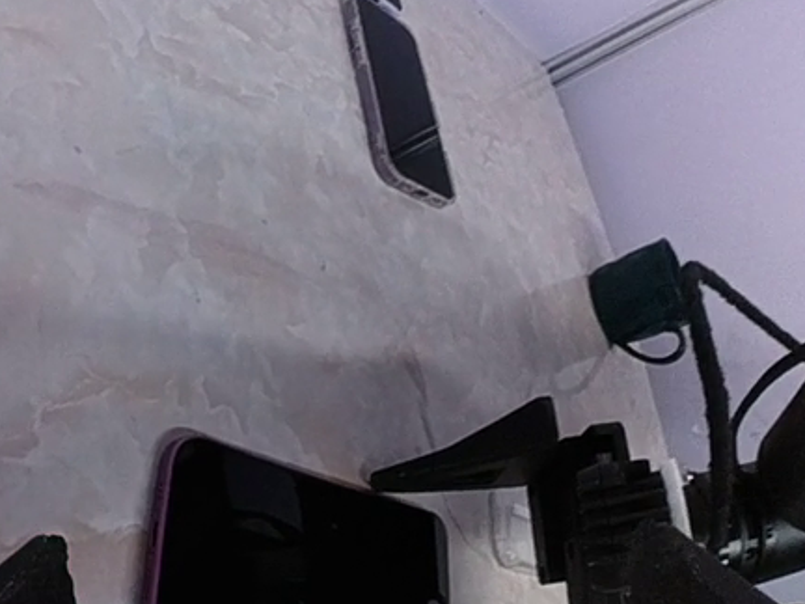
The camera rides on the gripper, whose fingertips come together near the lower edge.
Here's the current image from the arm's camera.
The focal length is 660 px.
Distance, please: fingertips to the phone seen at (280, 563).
about 128 mm
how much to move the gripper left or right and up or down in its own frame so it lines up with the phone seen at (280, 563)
22 mm left and 100 mm down
